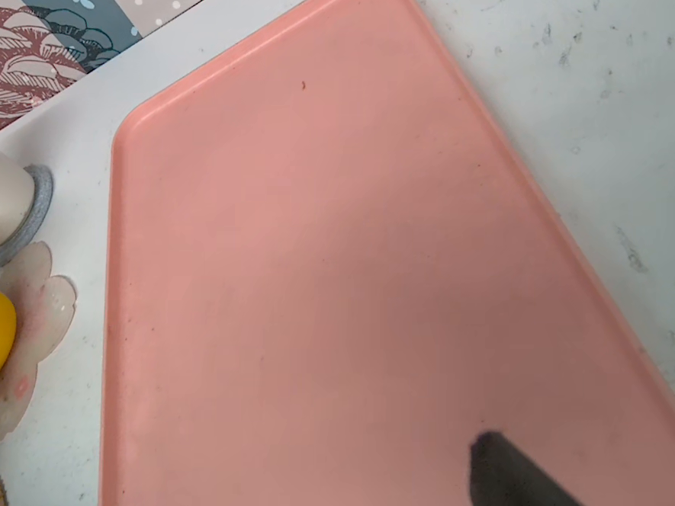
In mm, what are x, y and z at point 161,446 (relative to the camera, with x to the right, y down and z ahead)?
(-103, 103, 301)

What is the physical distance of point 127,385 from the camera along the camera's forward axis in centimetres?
32.6

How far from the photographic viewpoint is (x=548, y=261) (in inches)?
10.58

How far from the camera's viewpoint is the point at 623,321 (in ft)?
0.786

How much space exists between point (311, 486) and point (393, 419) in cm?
4.9

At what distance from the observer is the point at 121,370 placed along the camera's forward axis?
331 mm

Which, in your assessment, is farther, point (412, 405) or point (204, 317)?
point (204, 317)

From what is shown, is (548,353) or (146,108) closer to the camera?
(548,353)

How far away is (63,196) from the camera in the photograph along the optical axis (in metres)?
0.440

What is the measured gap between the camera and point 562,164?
28.7 centimetres

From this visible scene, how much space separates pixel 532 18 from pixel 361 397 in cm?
23.1

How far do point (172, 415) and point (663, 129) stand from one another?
28.7 centimetres

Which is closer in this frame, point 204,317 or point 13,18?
point 204,317

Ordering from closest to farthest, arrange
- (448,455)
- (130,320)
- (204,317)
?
(448,455), (204,317), (130,320)

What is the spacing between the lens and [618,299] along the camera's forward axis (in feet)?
0.841

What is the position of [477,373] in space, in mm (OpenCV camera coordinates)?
(57, 47, 261)

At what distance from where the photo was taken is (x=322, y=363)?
28.6 centimetres

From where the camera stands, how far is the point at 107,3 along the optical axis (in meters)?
0.501

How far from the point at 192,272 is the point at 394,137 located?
0.508 ft

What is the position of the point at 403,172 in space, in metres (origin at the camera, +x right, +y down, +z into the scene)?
(0.035, -0.046, 0.314)

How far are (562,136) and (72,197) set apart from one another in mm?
384

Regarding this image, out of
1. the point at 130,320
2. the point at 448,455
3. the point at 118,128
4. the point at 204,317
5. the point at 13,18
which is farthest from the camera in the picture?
the point at 13,18

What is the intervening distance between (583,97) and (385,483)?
20.6 centimetres
